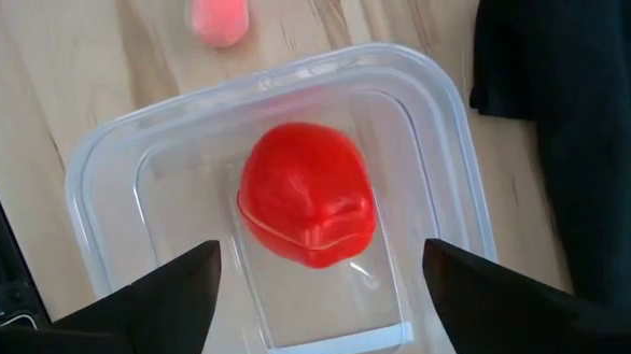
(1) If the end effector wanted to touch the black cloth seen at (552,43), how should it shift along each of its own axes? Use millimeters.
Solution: The gripper should go 93 mm right, 64 mm up and 55 mm forward.
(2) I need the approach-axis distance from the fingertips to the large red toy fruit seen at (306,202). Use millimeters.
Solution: 23 mm more.
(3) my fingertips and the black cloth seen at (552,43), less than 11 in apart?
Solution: yep
